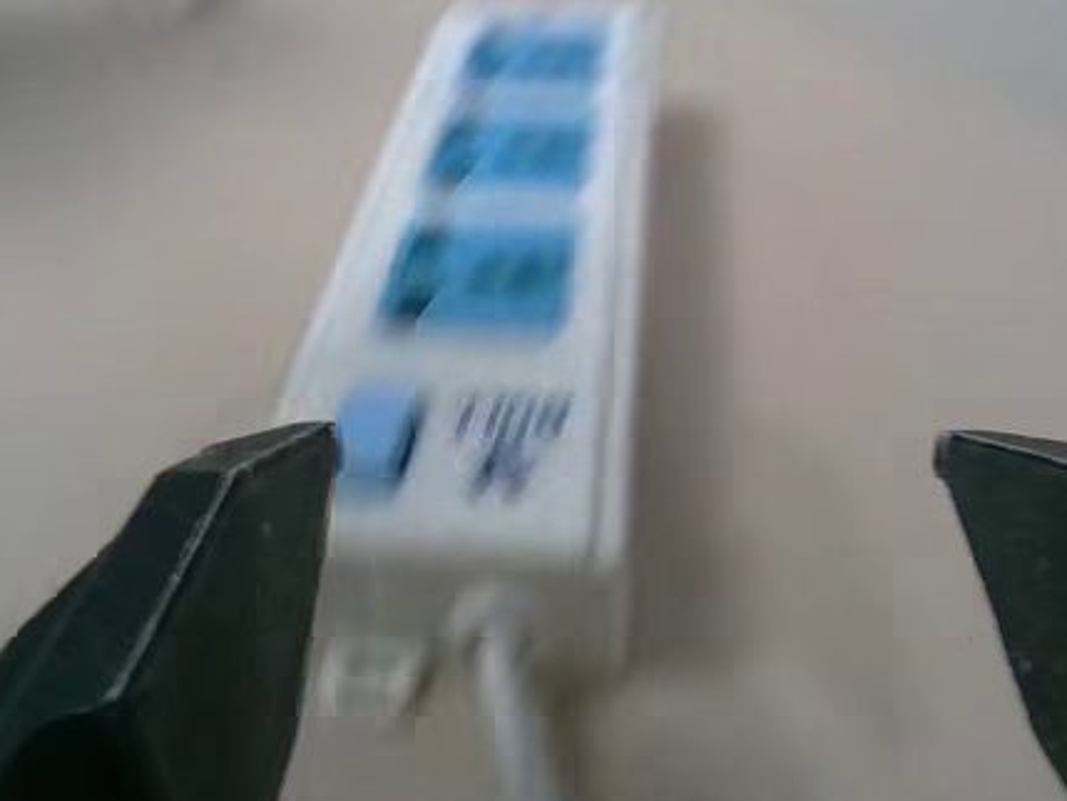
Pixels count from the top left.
the power strip measured width (cm)	6
the pale blue switch distance from viewpoint (cm)	16
true distance the pale blue switch near <379, 419> to the power strip near <466, 356> (cm)	2
estimated depth of the power strip (cm)	17
